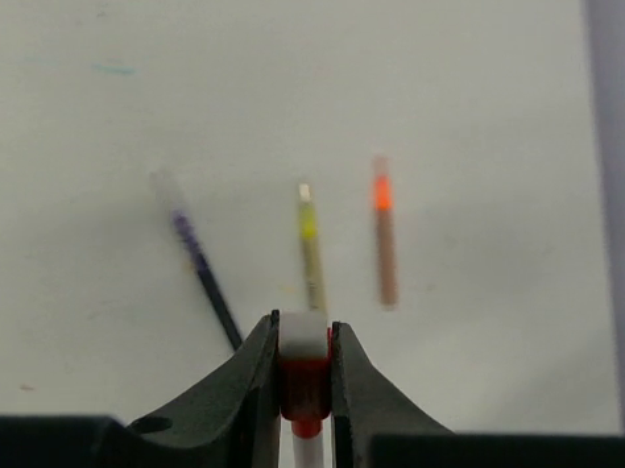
Prompt: Can you tell if the spot at column 596, row 388 is closer to the camera than the spot at column 19, row 306? Return a boolean.
Response: false

Prompt: the spot at column 323, row 405 or the spot at column 179, row 269 nearer to camera
Response: the spot at column 323, row 405

Prompt: Determine whether the spot at column 46, row 199 or the spot at column 216, row 342 is closer to the camera.
Response: the spot at column 46, row 199

Prompt: How far is the spot at column 202, row 95 from me, looking through this camera in m?
Response: roughly 0.332 meters

Prompt: How far do you reckon the spot at column 216, row 342 is from the spot at column 19, row 306 in m?
Response: roughly 0.114 meters

Prompt: What is the distance between the spot at column 323, row 405 and the spot at column 46, row 199, measured point to point in m?
Response: roughly 0.225 meters

